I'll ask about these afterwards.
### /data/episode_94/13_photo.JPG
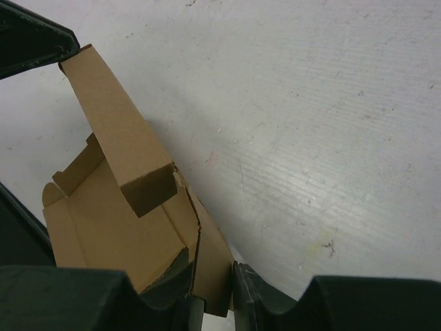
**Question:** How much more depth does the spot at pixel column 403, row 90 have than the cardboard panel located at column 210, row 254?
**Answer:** 5 cm

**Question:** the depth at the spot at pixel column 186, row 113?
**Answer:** 23 cm

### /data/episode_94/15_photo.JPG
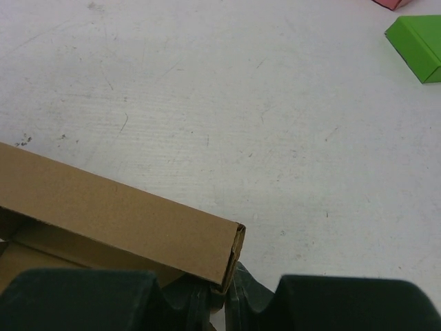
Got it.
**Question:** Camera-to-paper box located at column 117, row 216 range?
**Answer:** 10 cm

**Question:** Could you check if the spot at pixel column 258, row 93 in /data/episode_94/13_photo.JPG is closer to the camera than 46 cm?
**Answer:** yes

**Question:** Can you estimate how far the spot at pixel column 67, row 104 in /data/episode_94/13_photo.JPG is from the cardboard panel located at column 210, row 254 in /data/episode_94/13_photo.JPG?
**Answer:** 28 cm

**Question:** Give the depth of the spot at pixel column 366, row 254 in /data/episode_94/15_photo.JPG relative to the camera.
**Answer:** 18 cm

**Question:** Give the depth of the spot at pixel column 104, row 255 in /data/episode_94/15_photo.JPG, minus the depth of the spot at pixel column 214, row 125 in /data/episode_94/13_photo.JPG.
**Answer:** -6 cm

